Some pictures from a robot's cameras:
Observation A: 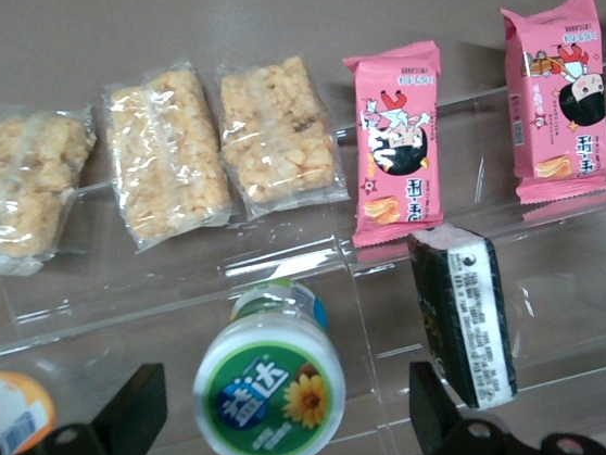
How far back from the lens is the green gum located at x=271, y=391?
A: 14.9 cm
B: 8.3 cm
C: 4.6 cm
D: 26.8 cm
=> A: 14.9 cm
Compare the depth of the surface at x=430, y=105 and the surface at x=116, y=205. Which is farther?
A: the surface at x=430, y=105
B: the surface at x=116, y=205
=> B: the surface at x=116, y=205
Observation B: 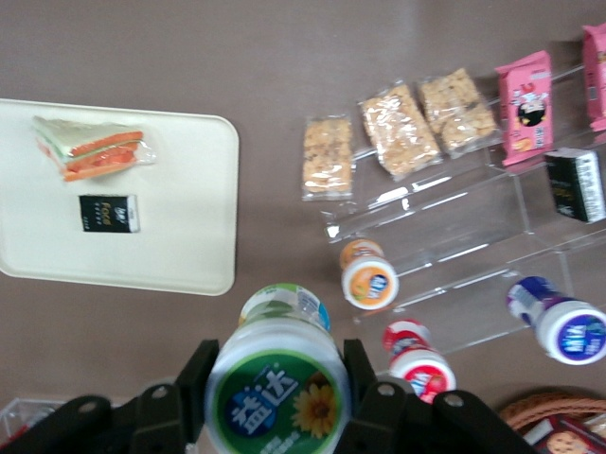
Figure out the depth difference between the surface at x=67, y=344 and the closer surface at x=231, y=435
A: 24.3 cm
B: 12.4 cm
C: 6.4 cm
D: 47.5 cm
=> D: 47.5 cm
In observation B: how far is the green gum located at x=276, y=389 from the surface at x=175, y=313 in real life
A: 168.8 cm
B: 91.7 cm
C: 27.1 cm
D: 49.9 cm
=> D: 49.9 cm
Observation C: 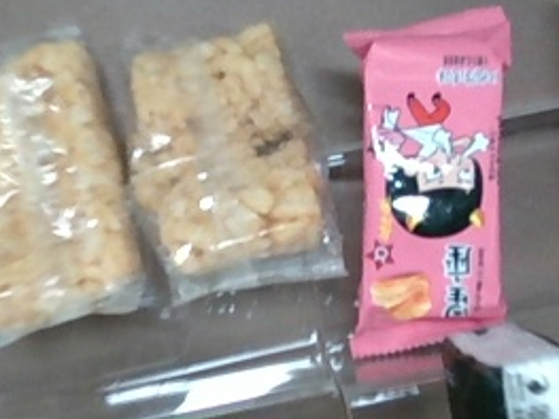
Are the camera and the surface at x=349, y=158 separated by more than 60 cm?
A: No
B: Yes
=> A: No
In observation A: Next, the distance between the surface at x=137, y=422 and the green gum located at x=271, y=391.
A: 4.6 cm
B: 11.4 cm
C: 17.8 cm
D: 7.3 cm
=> A: 4.6 cm
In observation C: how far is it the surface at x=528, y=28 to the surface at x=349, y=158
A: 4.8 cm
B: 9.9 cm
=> B: 9.9 cm
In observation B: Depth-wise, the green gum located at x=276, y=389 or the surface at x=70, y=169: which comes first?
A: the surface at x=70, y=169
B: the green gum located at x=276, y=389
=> B: the green gum located at x=276, y=389
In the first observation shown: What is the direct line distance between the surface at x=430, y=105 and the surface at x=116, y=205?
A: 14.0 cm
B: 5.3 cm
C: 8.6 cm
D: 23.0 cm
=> D: 23.0 cm
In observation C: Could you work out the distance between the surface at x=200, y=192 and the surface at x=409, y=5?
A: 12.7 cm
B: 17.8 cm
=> A: 12.7 cm
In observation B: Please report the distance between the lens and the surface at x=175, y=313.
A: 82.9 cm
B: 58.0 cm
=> B: 58.0 cm
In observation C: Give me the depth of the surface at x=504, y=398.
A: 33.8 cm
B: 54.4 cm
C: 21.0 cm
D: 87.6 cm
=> C: 21.0 cm
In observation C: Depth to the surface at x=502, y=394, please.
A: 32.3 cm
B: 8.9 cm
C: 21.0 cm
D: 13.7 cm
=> C: 21.0 cm
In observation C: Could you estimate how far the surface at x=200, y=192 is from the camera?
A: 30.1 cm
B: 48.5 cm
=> A: 30.1 cm
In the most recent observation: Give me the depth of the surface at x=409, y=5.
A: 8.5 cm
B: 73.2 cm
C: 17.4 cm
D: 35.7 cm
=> D: 35.7 cm
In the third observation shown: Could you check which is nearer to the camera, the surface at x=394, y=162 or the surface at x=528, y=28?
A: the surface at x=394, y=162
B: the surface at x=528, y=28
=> A: the surface at x=394, y=162
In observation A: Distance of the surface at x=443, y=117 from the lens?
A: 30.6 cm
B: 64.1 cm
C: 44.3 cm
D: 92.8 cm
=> A: 30.6 cm
